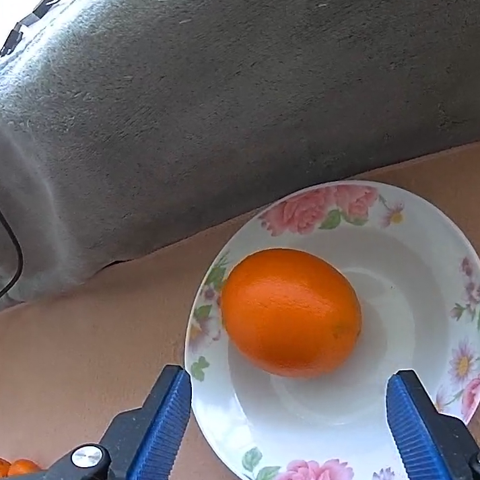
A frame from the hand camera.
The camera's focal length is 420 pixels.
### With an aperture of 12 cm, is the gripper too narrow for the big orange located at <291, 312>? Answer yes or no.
no

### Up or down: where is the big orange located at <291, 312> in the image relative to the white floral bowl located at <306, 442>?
up

